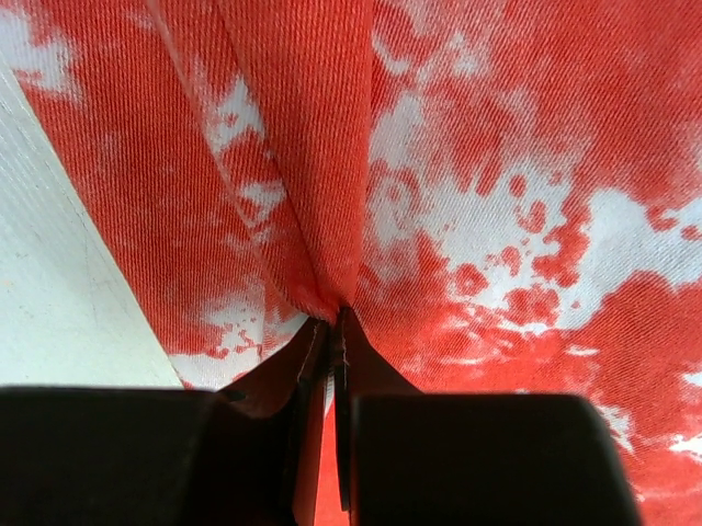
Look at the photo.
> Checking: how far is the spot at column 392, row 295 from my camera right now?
14 centimeters
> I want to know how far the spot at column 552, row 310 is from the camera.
14 centimeters
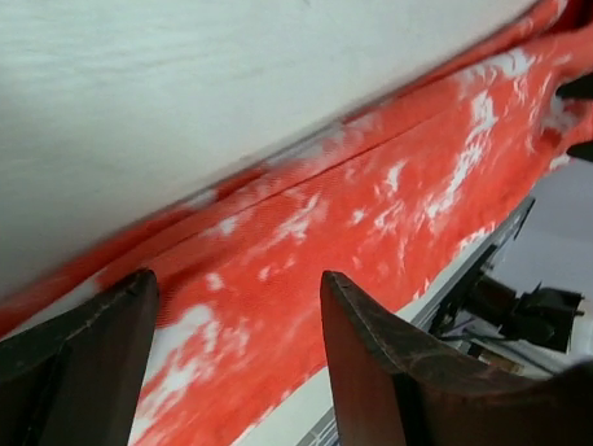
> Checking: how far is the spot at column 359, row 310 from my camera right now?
11 centimeters
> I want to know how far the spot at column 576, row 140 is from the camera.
55 centimeters
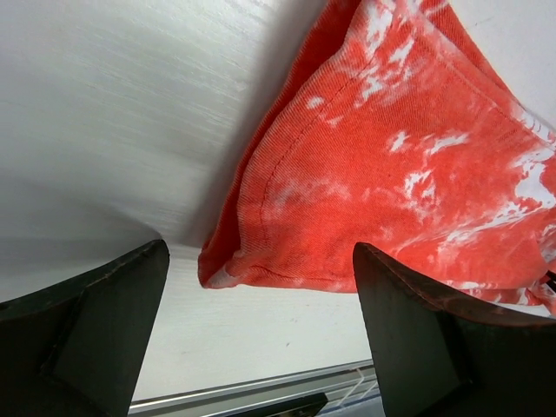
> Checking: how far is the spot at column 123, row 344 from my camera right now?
11 centimeters
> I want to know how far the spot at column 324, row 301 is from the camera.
25 centimeters
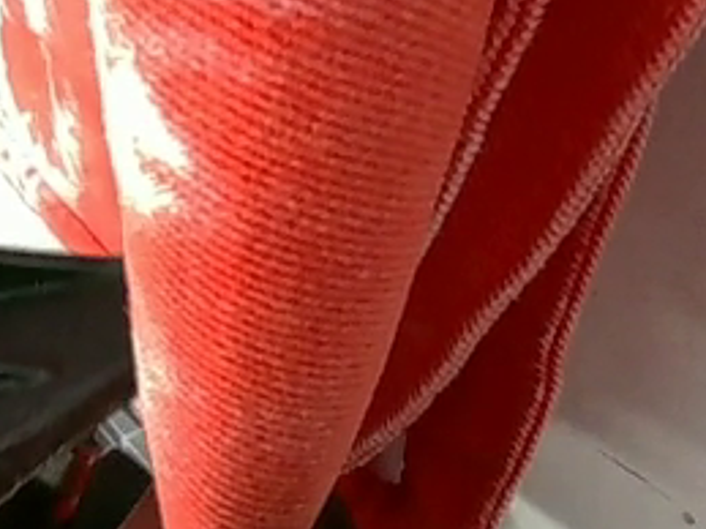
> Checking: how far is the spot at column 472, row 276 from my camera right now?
11 centimeters
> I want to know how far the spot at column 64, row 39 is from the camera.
22 centimeters
